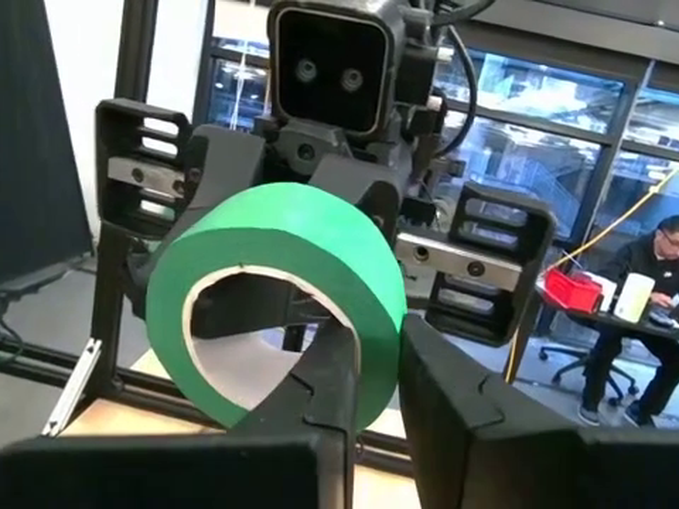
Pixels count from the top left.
**I'd like the distance from the camera to pixel (338, 170). [inches]**
6.6 inches

**In terms of depth, which comes first from the camera: pixel (330, 20) or pixel (72, 201)?**
pixel (330, 20)

**Please determine whether pixel (399, 338) is closer to the camera than pixel (675, 358). Yes or no?**
yes

**How far away does pixel (201, 392) sit from the point where this was shot, in inches?**
4.6 inches

**I'm wondering how far pixel (338, 170) is from pixel (72, 201). [inches]**
138.1 inches

**Taking depth into account, what's the distance between pixel (399, 338) and pixel (675, 358), in inches?**
130.6 inches

**From this vantage point, how far off is pixel (277, 481), in inches?**
1.4 inches

